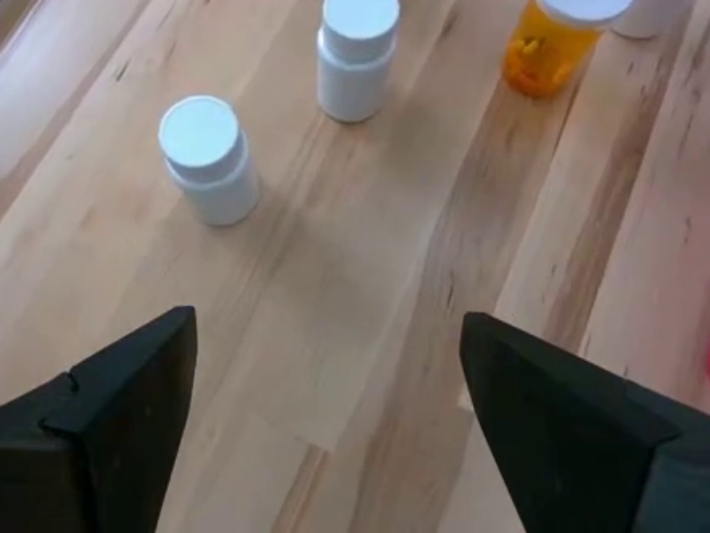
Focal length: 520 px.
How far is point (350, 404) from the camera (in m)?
0.255
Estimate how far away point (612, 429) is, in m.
0.065
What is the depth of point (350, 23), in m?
0.238
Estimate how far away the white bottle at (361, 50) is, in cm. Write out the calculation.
True span ~ 3.6 cm
Edges: (318, 45), (391, 55)
Span in pixels = sqrt((391 - 318)**2 + (55 - 45)**2) = 74 px
Depth = focal length * true span / span in pixels = 520 * 3.6 / 74 = 25.3 cm
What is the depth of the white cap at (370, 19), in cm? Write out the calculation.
True span ~ 3.4 cm
Edges: (322, 19), (398, 19)
Span in pixels = 398 - 322 = 76 px
Depth = focal length * true span / span in pixels = 520 * 3.4 / 76 = 23.3 cm
